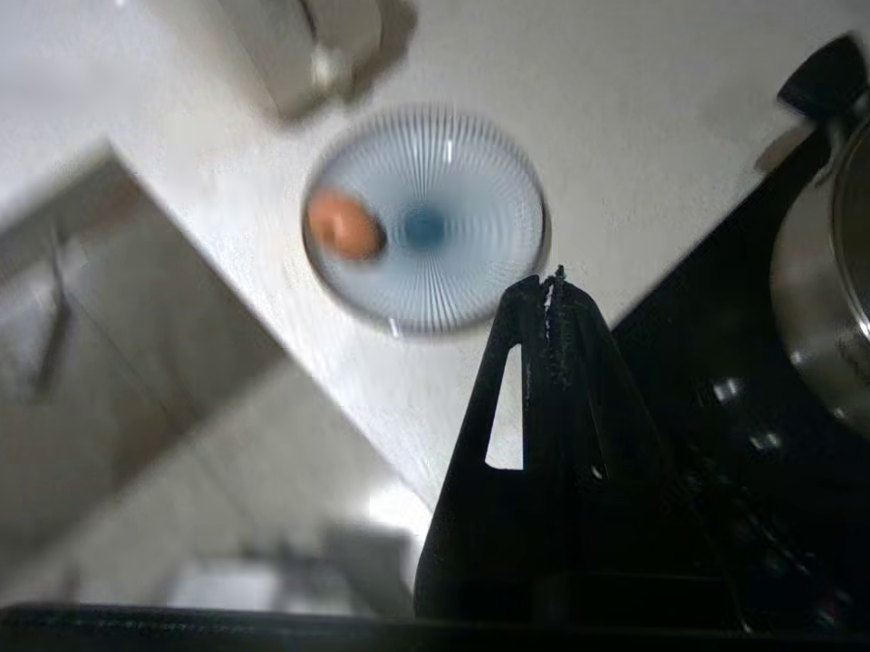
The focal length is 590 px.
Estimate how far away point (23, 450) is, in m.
1.18
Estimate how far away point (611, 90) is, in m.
0.51
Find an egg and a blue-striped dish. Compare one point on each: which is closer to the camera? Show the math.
Egg: pixel (343, 225), depth ≈ 40.9 cm
Blue-striped dish: pixel (431, 166), depth ≈ 46.3 cm
Comparison: 40.9 < 46.3
Closer to the camera: egg
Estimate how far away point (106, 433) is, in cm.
119.8
